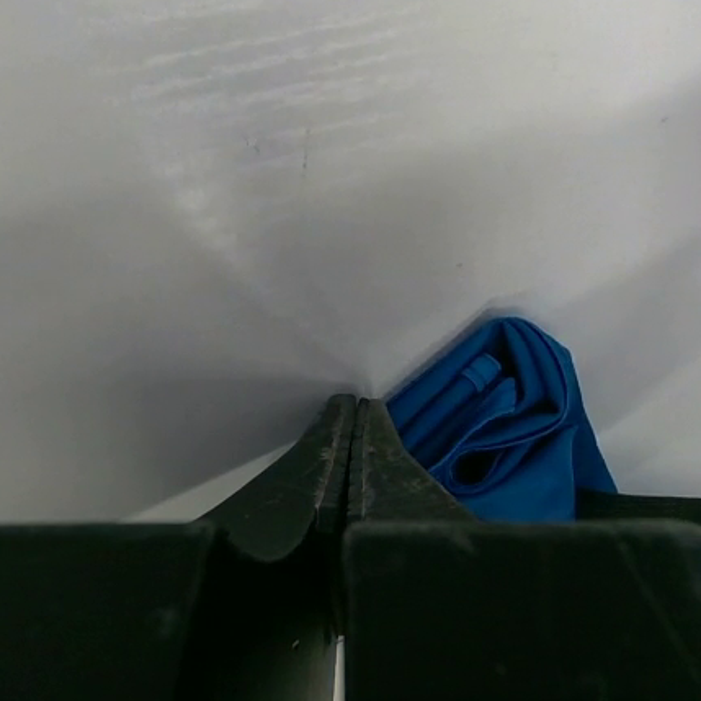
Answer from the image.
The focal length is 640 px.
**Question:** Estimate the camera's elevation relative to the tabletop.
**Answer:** about 10.5 cm

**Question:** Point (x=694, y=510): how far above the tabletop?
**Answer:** about 5.4 cm

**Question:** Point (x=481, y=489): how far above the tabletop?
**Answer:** about 1.8 cm

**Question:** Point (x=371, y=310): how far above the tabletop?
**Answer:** about 0.0 cm

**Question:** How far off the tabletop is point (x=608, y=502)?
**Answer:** about 3.7 cm

